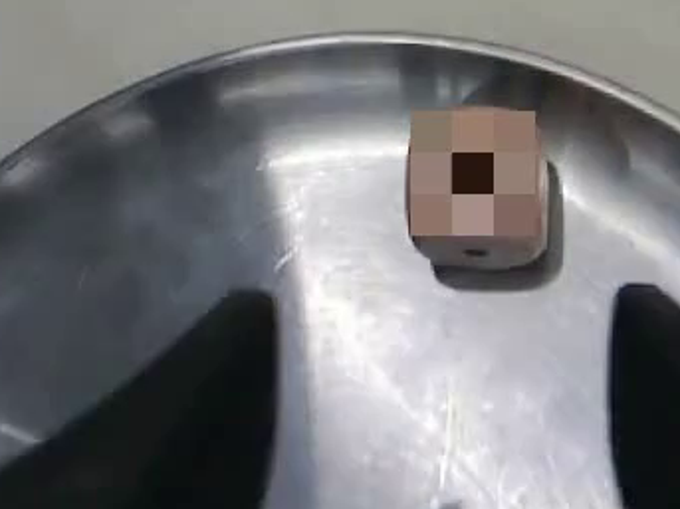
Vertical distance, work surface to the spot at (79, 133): 1.7 centimeters
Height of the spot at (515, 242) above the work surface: 2.6 centimeters
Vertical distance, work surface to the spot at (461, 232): 3.0 centimeters
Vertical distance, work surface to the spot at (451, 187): 3.0 centimeters
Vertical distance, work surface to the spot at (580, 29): 0.0 centimeters
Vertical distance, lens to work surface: 21.6 centimeters
